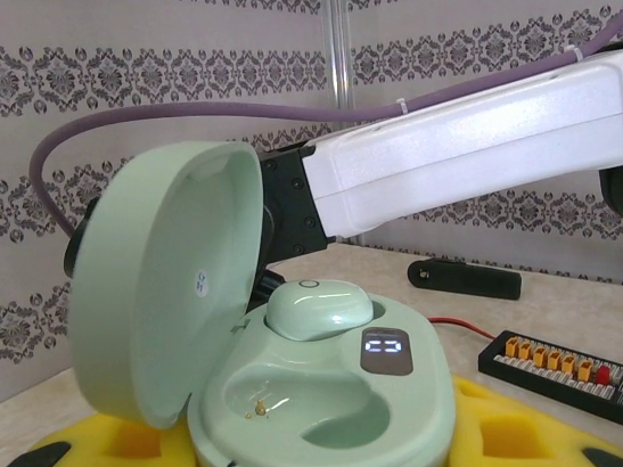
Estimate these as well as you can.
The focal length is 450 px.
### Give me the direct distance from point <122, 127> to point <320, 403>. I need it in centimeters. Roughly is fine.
Straight line: 59 cm.

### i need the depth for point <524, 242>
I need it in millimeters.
765 mm or so.

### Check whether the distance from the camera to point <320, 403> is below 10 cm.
yes

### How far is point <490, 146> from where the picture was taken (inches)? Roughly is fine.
Looks like 9 in.

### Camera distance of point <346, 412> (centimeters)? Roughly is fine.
Around 7 cm.

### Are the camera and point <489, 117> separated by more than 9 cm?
yes

